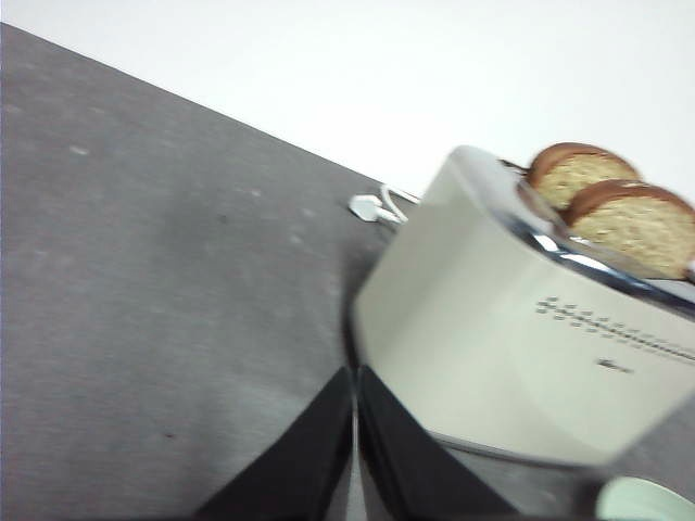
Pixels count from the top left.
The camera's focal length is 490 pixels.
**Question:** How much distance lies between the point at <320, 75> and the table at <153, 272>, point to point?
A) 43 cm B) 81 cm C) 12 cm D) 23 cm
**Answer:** A) 43 cm

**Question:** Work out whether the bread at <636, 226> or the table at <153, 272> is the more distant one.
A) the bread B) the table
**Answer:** B) the table

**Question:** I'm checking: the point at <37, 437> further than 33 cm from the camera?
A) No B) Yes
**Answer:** A) No

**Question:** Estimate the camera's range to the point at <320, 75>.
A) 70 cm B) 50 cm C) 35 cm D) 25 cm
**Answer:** A) 70 cm

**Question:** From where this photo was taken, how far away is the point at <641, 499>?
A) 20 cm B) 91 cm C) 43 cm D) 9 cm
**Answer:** C) 43 cm

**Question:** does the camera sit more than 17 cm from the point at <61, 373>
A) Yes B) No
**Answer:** A) Yes

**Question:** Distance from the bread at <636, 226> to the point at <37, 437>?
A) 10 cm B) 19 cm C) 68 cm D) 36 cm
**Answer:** D) 36 cm

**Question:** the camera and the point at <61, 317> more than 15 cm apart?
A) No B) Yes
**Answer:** B) Yes

